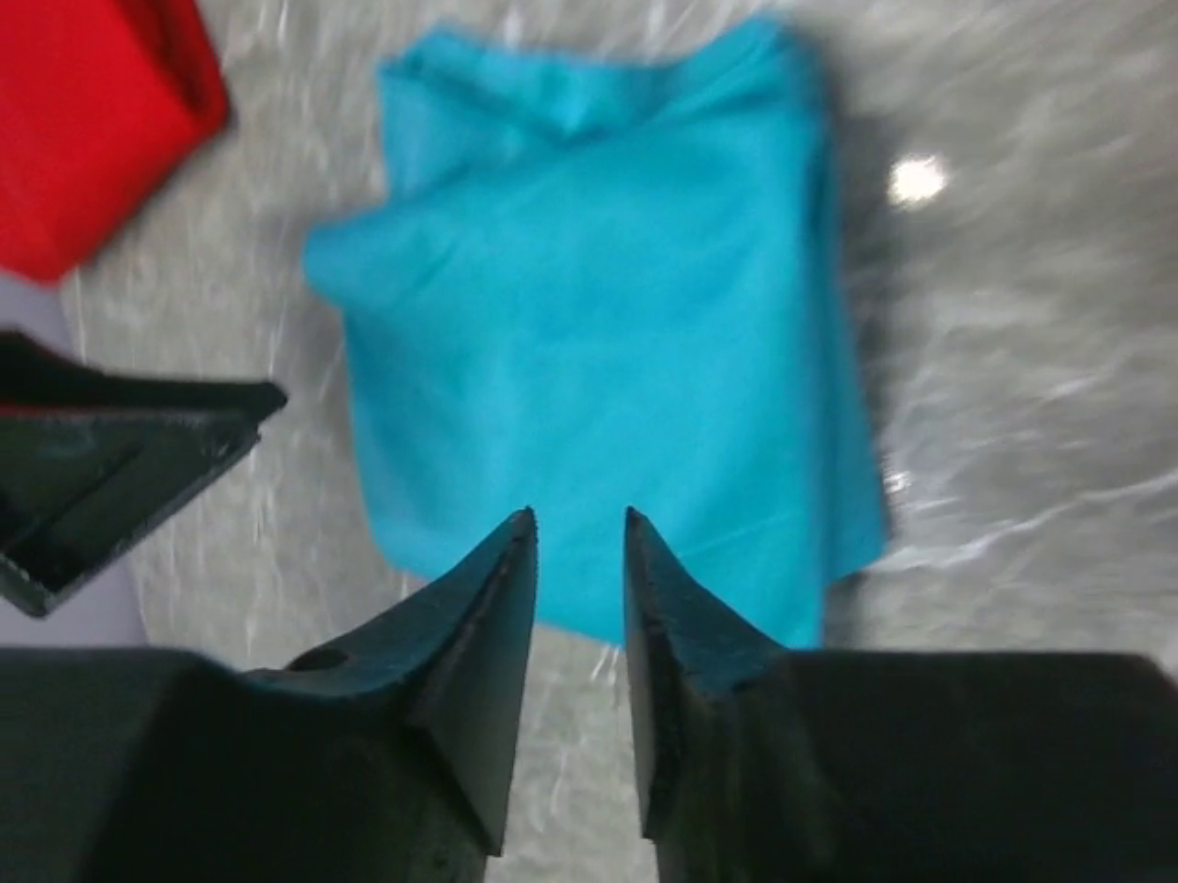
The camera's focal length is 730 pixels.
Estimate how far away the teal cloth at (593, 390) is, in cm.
26.0
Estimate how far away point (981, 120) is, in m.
0.20
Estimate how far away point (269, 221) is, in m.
0.39
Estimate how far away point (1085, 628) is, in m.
0.22
